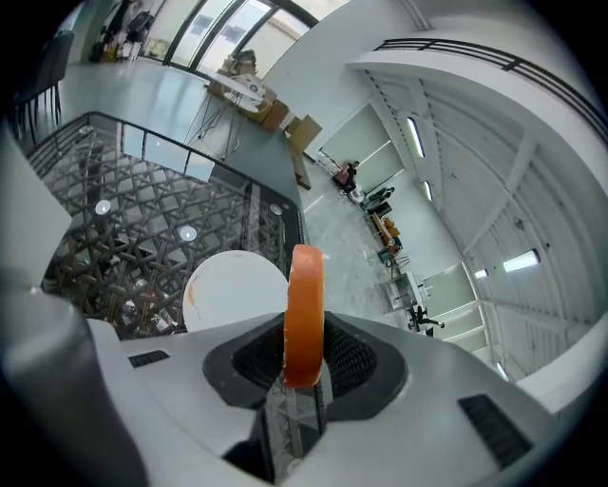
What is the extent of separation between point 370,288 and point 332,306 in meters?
1.48

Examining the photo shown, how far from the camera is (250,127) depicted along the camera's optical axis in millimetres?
2084

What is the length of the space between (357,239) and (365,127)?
138.17 inches

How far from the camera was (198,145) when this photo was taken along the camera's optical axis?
110.5 cm

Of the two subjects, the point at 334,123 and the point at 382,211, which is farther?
the point at 382,211

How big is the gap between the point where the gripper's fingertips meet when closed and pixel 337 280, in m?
2.23

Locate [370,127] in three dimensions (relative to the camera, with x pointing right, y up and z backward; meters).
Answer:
(2.033, 3.595, -3.564)

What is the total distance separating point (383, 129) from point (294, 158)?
333.0cm

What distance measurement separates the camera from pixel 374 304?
2.66m

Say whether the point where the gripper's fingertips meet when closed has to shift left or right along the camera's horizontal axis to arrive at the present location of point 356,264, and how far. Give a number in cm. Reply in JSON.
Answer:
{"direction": "right", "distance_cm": 110.6}

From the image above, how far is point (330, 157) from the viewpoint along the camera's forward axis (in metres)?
4.38

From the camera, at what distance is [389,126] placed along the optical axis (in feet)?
11.36

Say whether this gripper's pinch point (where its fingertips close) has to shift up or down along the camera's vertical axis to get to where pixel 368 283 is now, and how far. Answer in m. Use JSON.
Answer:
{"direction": "down", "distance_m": 0.839}

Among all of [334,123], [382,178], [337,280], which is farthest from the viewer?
[382,178]

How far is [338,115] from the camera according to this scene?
317.6 centimetres

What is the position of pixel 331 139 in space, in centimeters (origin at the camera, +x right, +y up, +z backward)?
(80.0, 318.6, -383.4)

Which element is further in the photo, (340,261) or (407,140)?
(407,140)

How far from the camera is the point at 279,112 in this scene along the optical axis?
7.564 feet

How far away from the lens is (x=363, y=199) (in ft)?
18.20

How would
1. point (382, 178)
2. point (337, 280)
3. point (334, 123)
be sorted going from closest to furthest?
point (337, 280)
point (334, 123)
point (382, 178)

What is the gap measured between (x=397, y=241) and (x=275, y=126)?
20.108 ft

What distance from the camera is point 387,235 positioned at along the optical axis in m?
5.47

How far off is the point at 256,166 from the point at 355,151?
13.650ft

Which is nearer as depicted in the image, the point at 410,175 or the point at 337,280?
the point at 337,280

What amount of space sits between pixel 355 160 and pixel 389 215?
124.52 inches

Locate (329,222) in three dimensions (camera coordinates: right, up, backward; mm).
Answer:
(516, 441, -3027)

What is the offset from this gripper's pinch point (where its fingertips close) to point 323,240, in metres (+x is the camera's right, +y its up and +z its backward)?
(0.329, 0.097, -2.385)
